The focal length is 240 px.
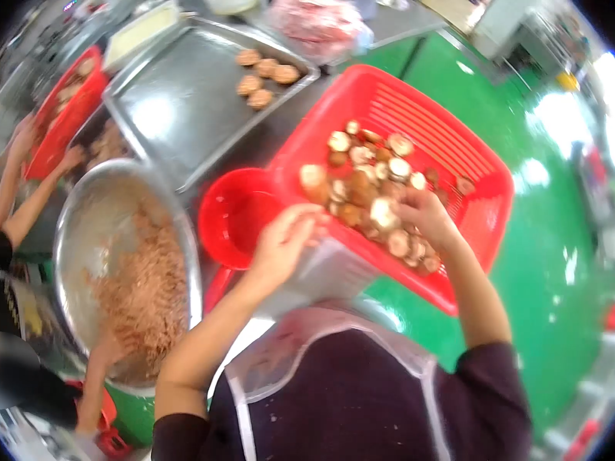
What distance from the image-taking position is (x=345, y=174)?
1.717 feet

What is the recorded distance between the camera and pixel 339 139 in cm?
51.3

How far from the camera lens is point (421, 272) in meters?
0.47

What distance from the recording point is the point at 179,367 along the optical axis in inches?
9.03

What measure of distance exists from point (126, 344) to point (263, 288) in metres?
0.42

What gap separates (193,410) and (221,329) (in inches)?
4.47

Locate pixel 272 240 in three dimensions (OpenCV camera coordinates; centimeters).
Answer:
(-4.2, 1.2, 27.9)

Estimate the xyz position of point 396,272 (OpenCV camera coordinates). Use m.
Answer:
(0.158, 0.074, 0.394)

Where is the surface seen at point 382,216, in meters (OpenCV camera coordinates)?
(0.114, -0.023, 0.347)

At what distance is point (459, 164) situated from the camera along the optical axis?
0.51 m

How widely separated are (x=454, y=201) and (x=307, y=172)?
16.15 inches

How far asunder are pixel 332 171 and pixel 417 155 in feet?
0.78

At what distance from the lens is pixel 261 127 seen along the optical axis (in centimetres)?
53.6

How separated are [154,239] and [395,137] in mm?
659

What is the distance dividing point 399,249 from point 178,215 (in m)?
0.44

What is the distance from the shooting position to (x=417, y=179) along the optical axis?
508 millimetres

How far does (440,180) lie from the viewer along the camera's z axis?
54.8 cm

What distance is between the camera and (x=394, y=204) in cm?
34.3
